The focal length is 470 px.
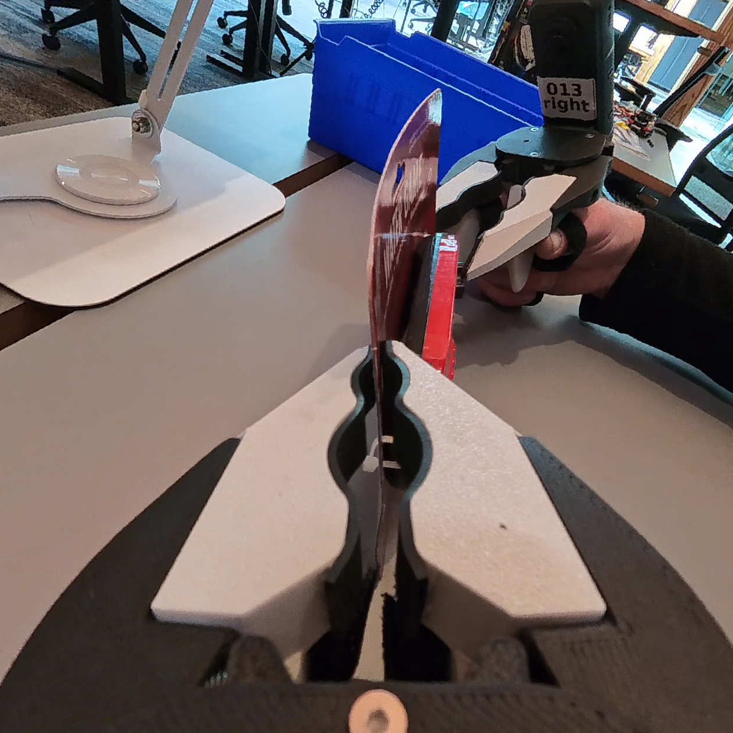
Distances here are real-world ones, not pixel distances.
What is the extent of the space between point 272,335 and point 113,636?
23.7 cm

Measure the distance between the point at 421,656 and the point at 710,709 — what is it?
0.496 ft

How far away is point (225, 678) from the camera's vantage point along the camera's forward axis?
5.6 centimetres

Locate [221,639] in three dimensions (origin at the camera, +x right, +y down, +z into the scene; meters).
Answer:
(-0.019, 0.035, 0.059)

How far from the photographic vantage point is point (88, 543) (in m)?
0.18

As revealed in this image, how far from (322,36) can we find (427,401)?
19.59 inches

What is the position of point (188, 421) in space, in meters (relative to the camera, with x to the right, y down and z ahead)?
(-0.085, 0.028, 0.228)

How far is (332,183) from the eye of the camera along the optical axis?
18.57 inches

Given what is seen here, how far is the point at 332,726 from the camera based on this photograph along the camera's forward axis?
47 mm

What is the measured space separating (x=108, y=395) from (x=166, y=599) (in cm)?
18.8

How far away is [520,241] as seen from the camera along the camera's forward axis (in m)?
0.27

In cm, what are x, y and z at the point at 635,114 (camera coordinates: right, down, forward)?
(111.0, -102.2, 197.3)

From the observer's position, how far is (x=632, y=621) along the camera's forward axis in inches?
2.33

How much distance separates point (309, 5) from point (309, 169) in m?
4.43

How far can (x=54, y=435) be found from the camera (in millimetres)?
204

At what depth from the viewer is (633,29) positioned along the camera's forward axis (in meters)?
2.34

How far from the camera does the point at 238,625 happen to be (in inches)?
2.40
